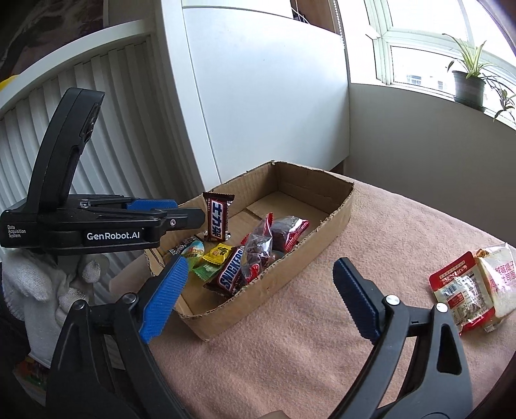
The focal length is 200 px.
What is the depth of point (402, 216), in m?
0.26
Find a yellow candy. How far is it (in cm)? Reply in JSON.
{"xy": [219, 253], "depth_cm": 22.5}
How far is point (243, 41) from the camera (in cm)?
28.6
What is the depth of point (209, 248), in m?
0.26
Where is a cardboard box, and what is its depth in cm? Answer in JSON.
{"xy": [326, 232], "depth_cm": 20.8}
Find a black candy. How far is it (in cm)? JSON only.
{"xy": [181, 248], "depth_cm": 25.4}
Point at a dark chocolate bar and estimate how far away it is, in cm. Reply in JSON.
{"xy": [218, 221], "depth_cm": 24.7}
